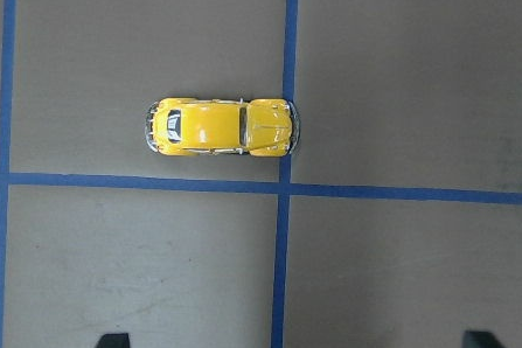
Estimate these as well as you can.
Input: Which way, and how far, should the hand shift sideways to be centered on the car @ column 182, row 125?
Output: 7.2 centimetres to the left
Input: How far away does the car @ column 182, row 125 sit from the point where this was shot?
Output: 42.7 centimetres
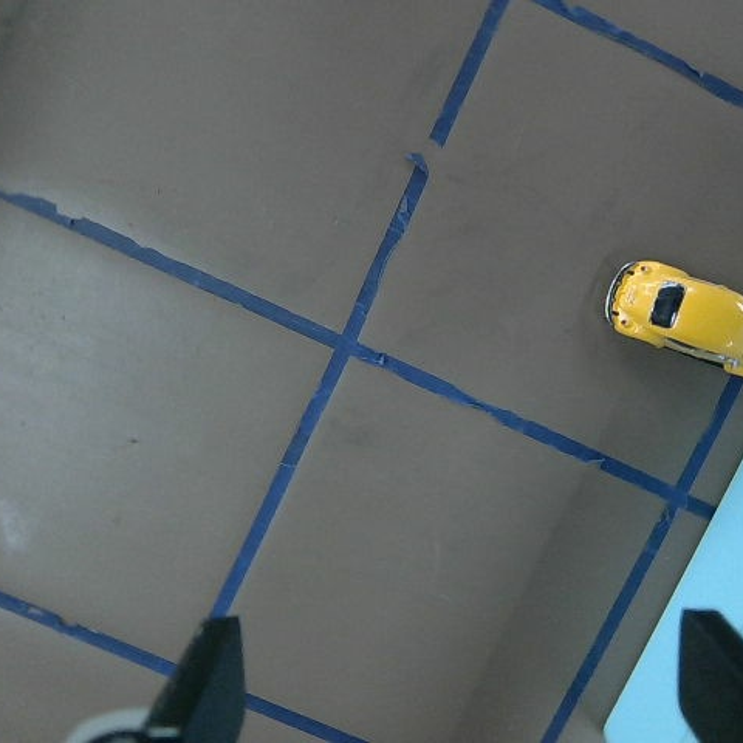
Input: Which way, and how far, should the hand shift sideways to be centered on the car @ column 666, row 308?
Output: 14.1 centimetres to the right
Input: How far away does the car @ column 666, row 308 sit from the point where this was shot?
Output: 41.7 centimetres
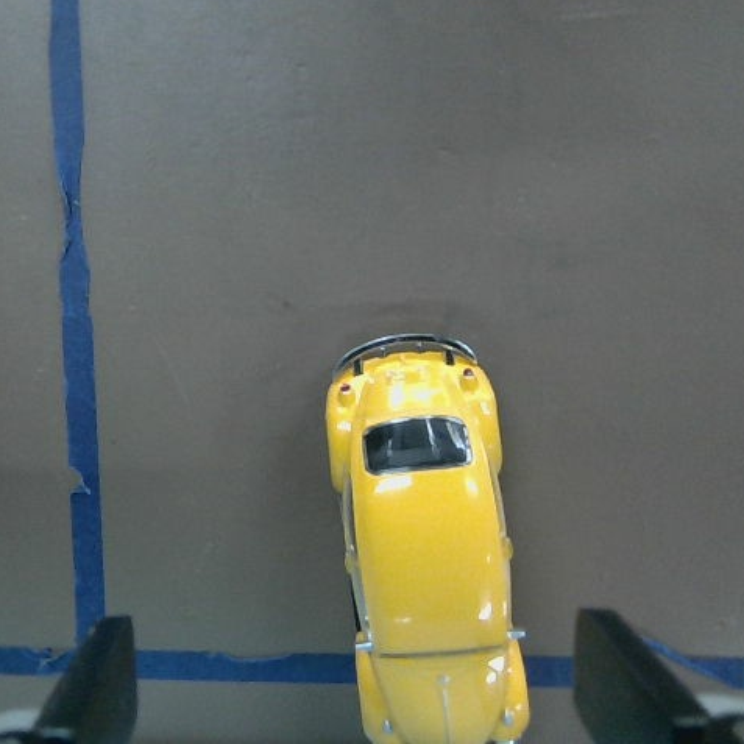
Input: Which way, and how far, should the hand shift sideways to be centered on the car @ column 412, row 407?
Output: 1.8 centimetres to the right
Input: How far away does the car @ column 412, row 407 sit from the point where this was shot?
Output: 19.0 centimetres
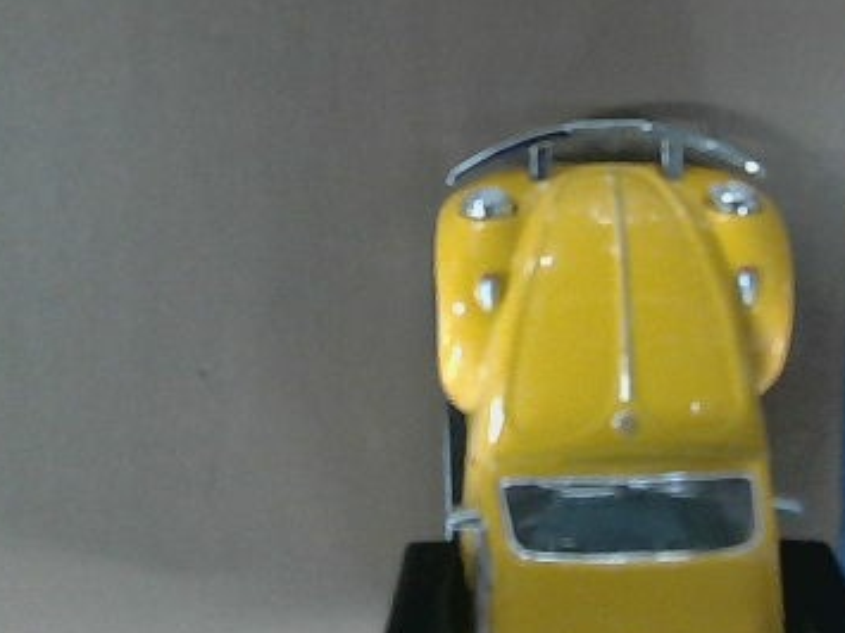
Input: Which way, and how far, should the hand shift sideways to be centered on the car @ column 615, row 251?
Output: 0.3 centimetres to the left
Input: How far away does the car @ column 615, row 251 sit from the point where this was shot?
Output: 13.9 centimetres
